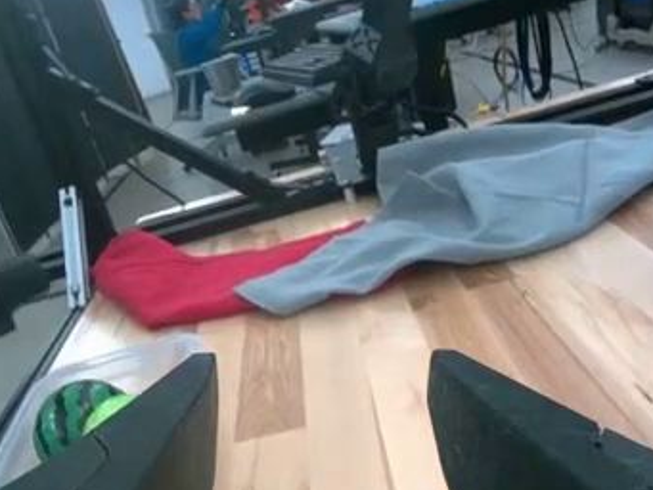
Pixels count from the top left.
please estimate depth for the table at (495, 332) Answer: 42.2 centimetres
Measure how far the spot at (422, 18) and the table at (495, 332) are from each other. Answer: 83.5 centimetres
Could you estimate how far the spot at (299, 52) is from the camera? Answer: 147.9 centimetres
Measured from the camera, is the spot at (439, 81) farther than the spot at (588, 79)? Write 1 for yes and 0 for no. Answer: 0
Please tell me the depth of the spot at (326, 349) as seen from the camera. Answer: 45.2 centimetres
Work out how far the spot at (422, 18) is from the camera's viewpoint. Answer: 112.1 centimetres
What's the straight distance from the spot at (439, 81) over to the spot at (299, 52)? Answer: 49.9 centimetres
